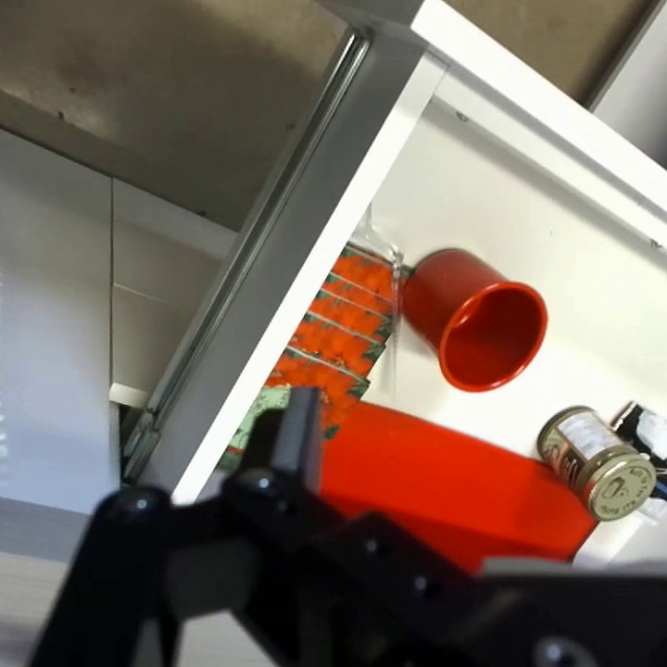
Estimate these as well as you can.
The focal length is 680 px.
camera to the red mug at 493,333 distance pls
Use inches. 22 in
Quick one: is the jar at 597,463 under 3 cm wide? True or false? false
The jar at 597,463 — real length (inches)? 4 in
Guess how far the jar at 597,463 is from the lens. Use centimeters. 63 cm
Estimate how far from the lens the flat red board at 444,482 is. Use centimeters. 66 cm
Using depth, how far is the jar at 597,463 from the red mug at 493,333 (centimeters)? 17 cm
